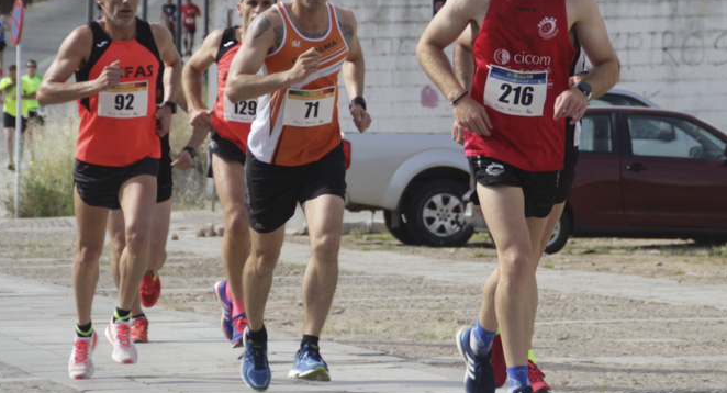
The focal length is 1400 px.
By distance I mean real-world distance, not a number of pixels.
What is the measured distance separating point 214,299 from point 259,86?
4.60 metres

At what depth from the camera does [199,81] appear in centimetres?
828

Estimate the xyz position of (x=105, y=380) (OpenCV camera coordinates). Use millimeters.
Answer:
(-1259, 900, 6990)

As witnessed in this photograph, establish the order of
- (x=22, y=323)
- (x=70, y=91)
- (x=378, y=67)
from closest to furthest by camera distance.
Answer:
(x=70, y=91) < (x=22, y=323) < (x=378, y=67)

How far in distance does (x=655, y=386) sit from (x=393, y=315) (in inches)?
119

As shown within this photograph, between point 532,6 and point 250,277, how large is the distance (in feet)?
6.49

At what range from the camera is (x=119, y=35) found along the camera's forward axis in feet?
24.3

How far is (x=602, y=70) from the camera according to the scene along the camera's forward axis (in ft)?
19.0

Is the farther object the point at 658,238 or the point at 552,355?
the point at 658,238

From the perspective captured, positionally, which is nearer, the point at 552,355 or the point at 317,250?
the point at 317,250

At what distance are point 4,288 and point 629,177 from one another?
6.16m

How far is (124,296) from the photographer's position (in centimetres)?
750

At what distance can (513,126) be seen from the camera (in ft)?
18.9

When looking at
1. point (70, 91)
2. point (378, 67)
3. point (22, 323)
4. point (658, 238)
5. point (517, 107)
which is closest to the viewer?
point (517, 107)

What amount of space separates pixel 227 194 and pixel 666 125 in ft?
25.1

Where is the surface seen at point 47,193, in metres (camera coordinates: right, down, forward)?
(-4.18, -0.04, 18.87)

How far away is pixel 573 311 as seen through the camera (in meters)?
9.86

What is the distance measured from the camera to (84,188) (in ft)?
23.8

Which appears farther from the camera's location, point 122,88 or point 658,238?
point 658,238

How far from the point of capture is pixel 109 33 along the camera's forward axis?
740 cm

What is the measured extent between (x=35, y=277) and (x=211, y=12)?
10.2 meters

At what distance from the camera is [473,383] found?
5893 mm

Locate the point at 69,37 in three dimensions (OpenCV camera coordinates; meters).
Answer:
(-1.51, -0.82, 7.31)
